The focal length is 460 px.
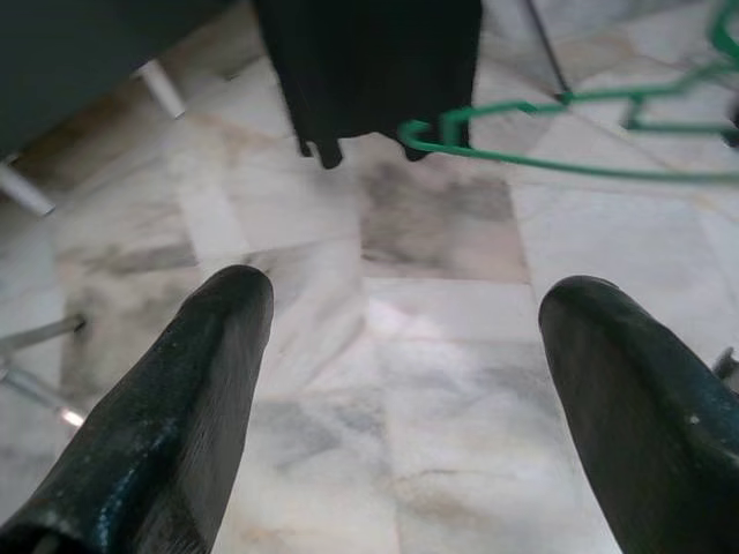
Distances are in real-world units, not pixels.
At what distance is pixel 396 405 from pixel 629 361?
70.7 cm

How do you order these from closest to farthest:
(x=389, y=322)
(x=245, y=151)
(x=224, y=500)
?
1. (x=224, y=500)
2. (x=389, y=322)
3. (x=245, y=151)

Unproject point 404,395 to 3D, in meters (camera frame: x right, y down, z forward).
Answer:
(0.056, 0.189, 0.757)

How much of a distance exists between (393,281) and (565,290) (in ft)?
2.468

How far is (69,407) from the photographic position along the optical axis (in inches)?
24.73

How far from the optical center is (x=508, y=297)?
80.4 cm

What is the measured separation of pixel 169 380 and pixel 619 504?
0.234 feet

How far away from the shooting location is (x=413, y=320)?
0.811m

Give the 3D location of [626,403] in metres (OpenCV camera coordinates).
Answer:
(0.040, 0.019, 0.071)

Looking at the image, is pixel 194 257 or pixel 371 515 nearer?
pixel 371 515

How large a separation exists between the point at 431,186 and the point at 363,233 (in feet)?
0.548

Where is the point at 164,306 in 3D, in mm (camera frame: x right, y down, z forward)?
(-401, 52, 899)

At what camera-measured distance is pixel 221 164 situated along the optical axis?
1.039 m

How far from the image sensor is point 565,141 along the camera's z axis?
920 mm

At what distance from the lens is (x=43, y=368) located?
87.7cm

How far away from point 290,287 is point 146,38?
0.557m

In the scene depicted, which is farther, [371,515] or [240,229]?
[240,229]

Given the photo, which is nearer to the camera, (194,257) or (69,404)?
(69,404)

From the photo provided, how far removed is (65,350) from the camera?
0.889m

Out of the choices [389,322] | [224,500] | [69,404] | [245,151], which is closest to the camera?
[224,500]

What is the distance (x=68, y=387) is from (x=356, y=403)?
0.543 m

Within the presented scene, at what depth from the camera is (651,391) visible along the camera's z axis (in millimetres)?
66

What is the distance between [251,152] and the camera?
3.412ft
